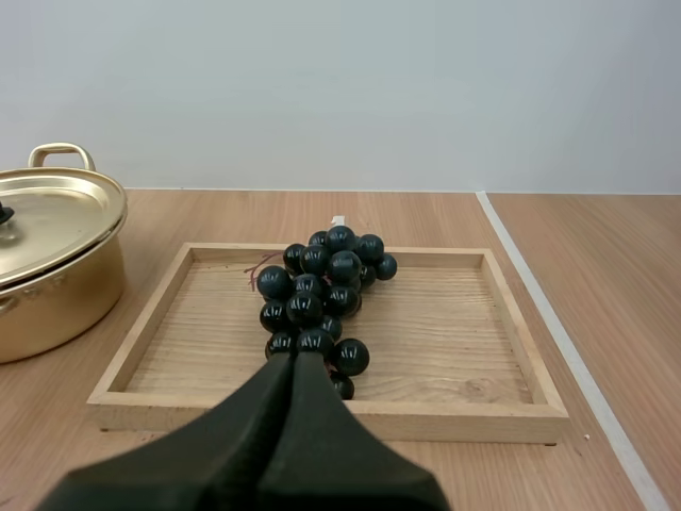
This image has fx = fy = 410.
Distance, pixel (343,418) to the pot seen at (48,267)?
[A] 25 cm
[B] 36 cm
[A] 25 cm
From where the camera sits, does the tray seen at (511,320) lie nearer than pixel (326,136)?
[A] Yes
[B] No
[A] Yes
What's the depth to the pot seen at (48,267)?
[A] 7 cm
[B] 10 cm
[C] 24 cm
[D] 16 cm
[C] 24 cm
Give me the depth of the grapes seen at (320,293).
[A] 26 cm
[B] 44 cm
[A] 26 cm
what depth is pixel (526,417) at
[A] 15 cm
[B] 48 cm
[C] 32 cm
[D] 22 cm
[D] 22 cm
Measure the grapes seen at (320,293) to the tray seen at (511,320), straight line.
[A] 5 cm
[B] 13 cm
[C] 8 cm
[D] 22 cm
[B] 13 cm
